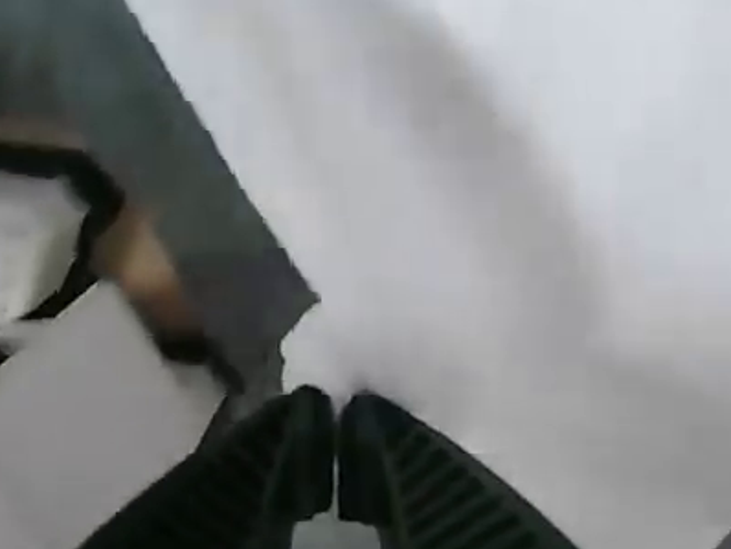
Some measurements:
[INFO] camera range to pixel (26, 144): 19.3cm
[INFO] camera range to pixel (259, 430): 11.7cm
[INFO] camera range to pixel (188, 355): 20.9cm
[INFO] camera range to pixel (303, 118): 16.5cm
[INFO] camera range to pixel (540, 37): 14.1cm
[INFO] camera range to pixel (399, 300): 16.9cm
